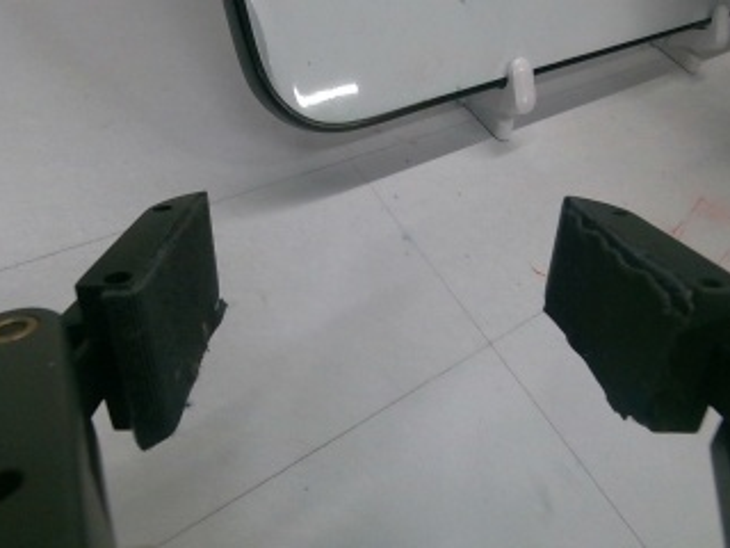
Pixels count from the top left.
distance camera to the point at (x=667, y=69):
12.0 inches
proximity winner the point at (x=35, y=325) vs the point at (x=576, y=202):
the point at (x=35, y=325)
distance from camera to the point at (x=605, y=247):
3.5 inches
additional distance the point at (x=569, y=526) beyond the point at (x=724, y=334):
2.7 inches
